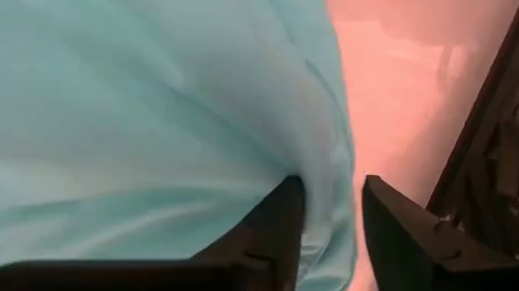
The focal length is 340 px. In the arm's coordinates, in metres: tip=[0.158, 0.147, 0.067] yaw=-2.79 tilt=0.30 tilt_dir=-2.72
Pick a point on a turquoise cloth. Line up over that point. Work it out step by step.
Turquoise cloth: pixel (153, 95)
Going straight down, the gripper lands at: (308, 161)
Error right in the image ≈ -0.054 m
Error up in the image ≈ 0.026 m
Image right, in the arm's axes = (cos(yaw), sin(yaw)) = (cos(-2.79), sin(-2.79)) = (-0.939, -0.344)
Image up, in the arm's axes = (-sin(yaw), cos(yaw)) = (0.344, -0.939)
Move = error right × image right + error up × image up = -0.054 × (-0.939, -0.344) + 0.026 × (0.344, -0.939) = (0.060, -0.006) m
Target = tip + move = (0.158, 0.147) + (0.060, -0.006) = (0.218, 0.141) m
Length of the move = √(0.060² + (-0.006)²) = 0.060 m
Lined up already (within 0.02 m)? 0.060 ≥ 0.02, so no
